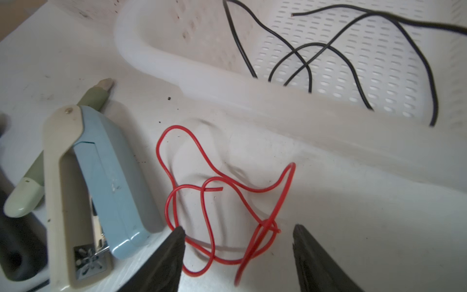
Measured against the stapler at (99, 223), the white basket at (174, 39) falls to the right in the image.
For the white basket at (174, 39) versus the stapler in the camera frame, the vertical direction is up.
